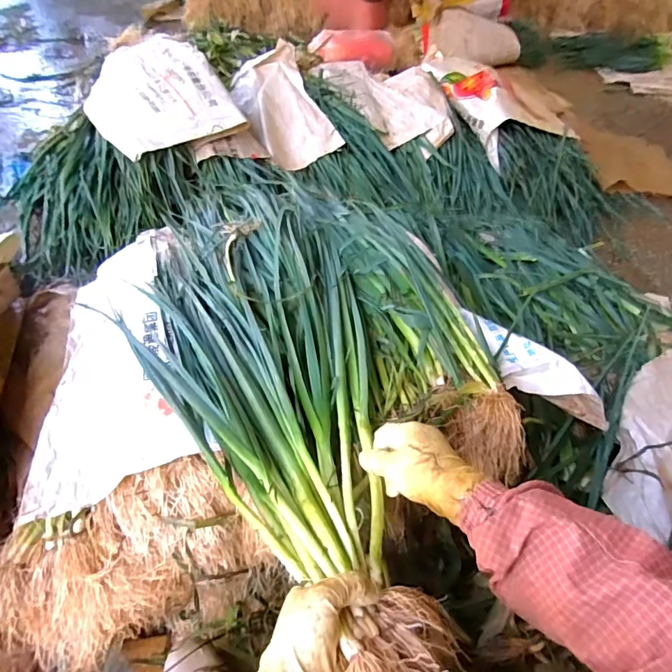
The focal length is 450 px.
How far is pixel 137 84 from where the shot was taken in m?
1.142

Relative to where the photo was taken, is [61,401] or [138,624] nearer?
[138,624]

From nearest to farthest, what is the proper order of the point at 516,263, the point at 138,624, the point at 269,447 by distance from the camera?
the point at 269,447
the point at 138,624
the point at 516,263

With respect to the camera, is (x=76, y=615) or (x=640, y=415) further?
(x=640, y=415)

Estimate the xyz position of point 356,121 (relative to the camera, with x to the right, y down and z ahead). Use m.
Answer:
(0.061, -0.635, 1.336)

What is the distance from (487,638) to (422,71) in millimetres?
1653

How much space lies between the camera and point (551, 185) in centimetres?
139.8

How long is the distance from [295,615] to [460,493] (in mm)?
157

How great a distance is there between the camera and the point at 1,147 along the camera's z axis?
155.0 centimetres

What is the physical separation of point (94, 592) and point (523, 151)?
1513mm

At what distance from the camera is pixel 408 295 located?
0.699 metres

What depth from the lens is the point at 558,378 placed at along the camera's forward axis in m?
0.641

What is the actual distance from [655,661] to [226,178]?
115.5cm

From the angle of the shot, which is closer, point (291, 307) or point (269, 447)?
point (269, 447)

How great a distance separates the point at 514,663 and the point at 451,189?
45.01 inches

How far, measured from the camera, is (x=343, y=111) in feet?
4.433

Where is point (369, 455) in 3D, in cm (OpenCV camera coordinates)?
(3.5, 12.5, 47.2)

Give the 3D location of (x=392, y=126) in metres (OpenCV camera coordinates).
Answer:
(0.175, -0.655, 1.409)

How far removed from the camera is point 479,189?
1358 millimetres

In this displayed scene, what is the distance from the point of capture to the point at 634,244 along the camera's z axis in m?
1.397

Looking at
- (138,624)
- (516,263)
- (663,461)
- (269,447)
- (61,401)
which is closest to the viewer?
(269,447)

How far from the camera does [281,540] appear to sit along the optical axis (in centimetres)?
41.6

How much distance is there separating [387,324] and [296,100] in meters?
0.970
